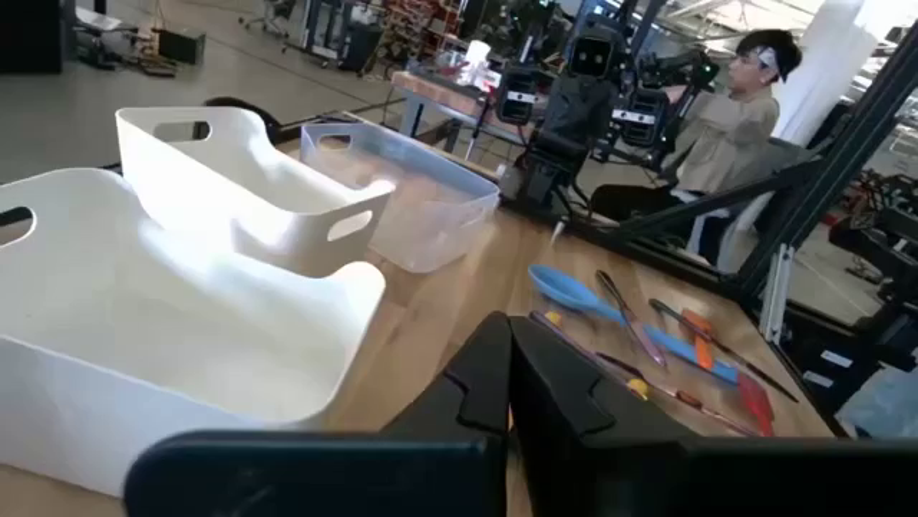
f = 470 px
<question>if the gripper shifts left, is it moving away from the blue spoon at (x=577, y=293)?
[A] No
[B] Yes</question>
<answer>[B]</answer>
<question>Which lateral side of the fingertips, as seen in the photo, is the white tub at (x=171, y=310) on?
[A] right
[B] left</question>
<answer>[B]</answer>
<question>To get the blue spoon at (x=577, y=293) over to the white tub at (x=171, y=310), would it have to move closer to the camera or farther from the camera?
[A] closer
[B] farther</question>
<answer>[A]</answer>
